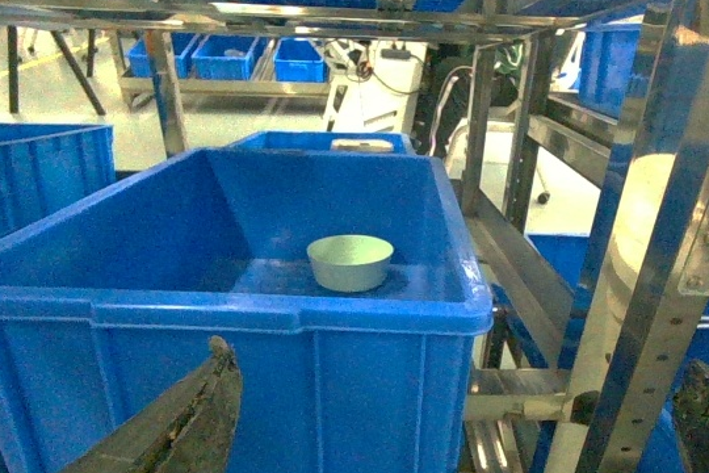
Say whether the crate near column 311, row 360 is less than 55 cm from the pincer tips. Yes.
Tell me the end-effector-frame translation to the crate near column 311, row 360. 7.3 cm to the left, 15.2 cm down, 17.0 cm forward.
